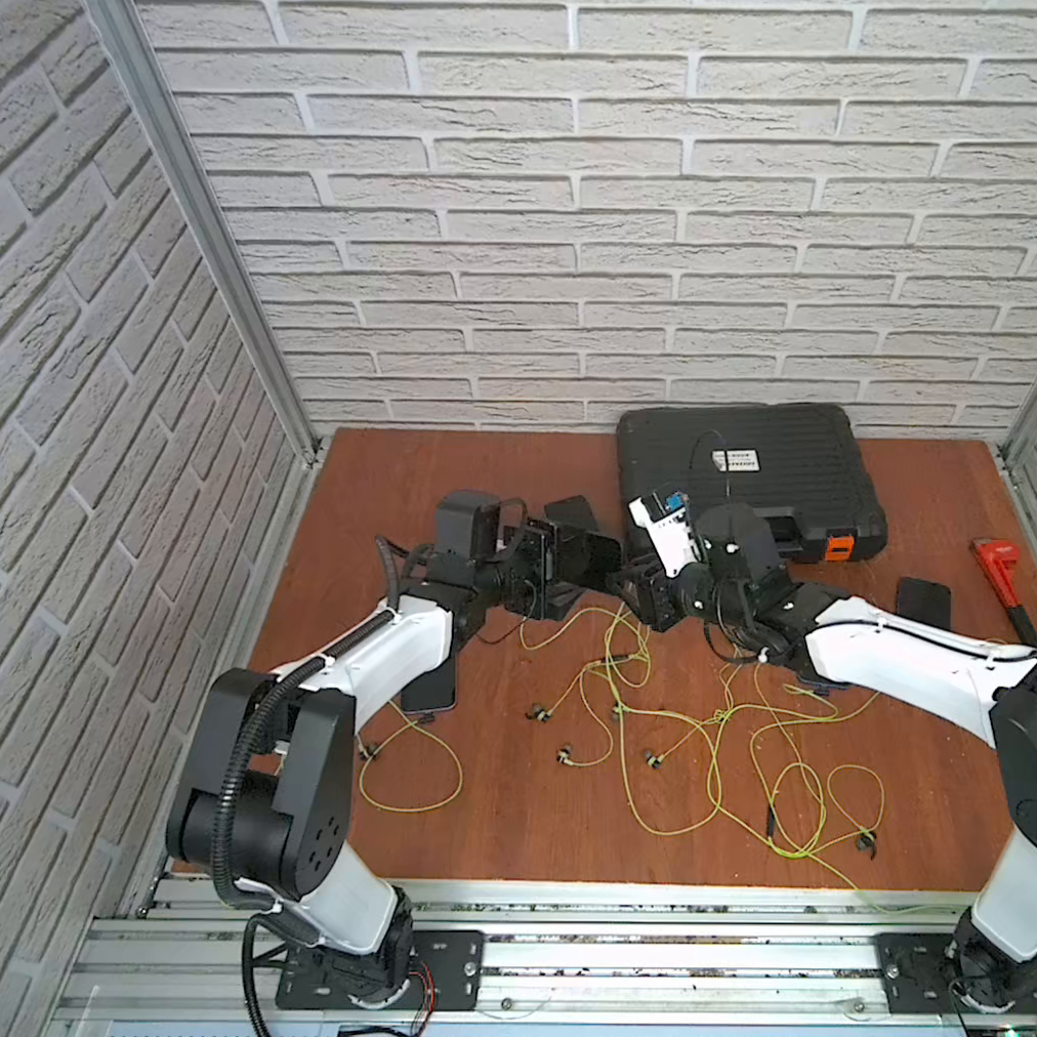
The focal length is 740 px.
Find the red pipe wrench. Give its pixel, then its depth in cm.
(998, 555), 107.7 cm
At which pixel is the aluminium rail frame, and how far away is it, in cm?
(817, 950), 78.8 cm
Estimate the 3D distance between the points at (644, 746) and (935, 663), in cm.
45.5
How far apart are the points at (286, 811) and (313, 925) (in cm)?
16.7
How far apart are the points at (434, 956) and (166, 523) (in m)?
0.58
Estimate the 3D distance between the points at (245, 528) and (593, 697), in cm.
58.1
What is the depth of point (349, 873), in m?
0.58
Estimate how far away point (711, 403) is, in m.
1.22
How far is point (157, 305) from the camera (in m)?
0.87
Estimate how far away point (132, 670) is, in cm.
83.3
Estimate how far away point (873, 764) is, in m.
0.90
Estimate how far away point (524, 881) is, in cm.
81.6
